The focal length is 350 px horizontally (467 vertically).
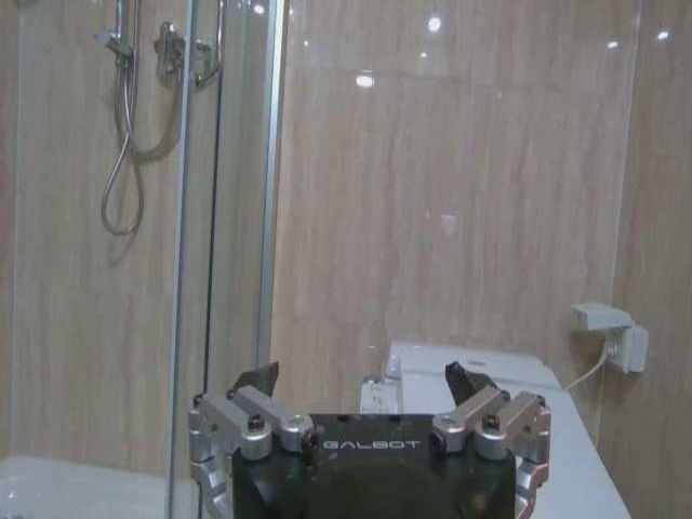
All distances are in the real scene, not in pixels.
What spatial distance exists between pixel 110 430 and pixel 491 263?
123.1 cm

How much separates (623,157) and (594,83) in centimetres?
18.3

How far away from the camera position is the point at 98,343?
1.072 m

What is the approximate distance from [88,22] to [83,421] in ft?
3.039

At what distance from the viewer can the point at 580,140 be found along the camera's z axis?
3.339 feet

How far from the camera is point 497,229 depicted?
3.408 feet

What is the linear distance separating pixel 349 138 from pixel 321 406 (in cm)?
61.7

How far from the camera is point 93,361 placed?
1073 millimetres

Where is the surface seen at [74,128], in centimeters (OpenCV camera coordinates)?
(-85.9, -32.4, 106.3)

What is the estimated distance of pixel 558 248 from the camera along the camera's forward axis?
1.033 metres

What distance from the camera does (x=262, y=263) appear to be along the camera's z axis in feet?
3.427

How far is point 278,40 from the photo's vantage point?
1.006 metres

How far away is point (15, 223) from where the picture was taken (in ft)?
3.524

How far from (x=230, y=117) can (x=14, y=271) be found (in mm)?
858

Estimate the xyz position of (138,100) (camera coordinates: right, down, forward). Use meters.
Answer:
(-0.648, -0.383, 1.049)

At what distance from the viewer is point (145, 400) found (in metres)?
1.065

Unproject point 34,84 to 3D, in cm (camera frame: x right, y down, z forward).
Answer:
(-98.6, -42.7, 106.9)

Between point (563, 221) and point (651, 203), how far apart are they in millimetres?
200
